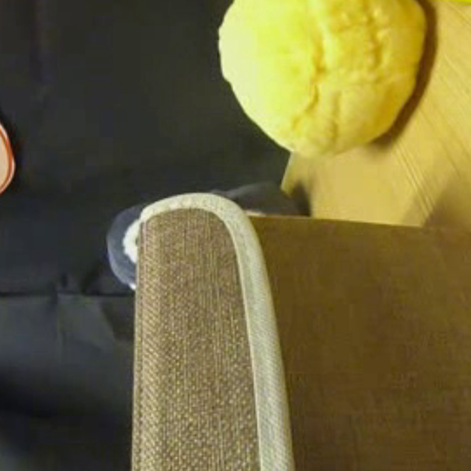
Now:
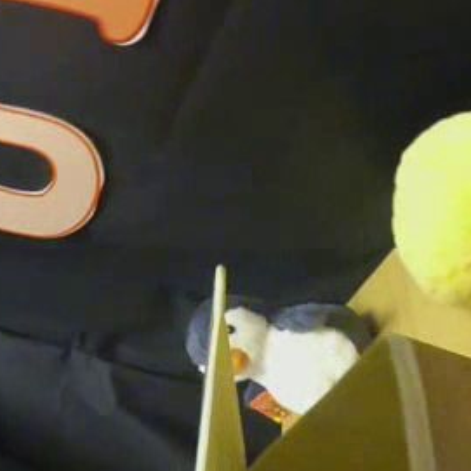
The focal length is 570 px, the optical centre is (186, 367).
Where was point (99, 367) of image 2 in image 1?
[88, 303]
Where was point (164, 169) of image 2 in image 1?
[54, 103]
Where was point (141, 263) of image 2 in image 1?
[90, 193]
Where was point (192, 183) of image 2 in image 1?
[84, 110]
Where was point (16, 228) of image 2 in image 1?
out of view
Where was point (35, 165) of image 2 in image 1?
out of view
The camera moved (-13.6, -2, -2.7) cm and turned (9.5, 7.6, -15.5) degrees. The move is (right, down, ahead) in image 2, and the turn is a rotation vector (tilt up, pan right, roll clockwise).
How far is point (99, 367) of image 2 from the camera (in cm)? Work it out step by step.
Match in image 1: (88, 303)
Lens distortion: too large to triangulate
Estimated depth ≈ 103.3 cm
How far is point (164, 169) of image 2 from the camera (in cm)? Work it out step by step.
Match in image 1: (54, 103)
Lens distortion: too large to triangulate
Estimated depth ≈ 70.8 cm
